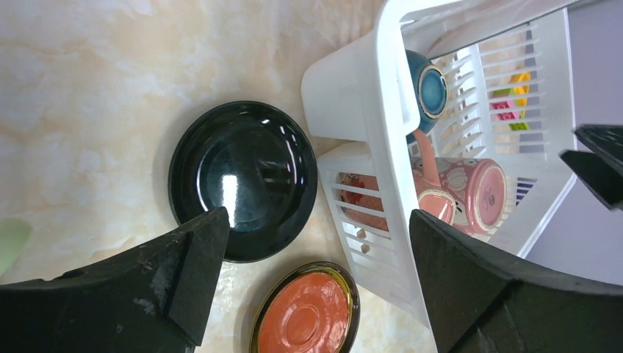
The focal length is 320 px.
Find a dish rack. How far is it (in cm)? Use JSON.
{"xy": [360, 106], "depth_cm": 25.8}
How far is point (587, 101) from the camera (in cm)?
68.2
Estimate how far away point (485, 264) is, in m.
0.083
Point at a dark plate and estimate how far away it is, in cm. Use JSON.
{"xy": [243, 163], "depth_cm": 30.0}
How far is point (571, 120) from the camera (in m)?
0.476
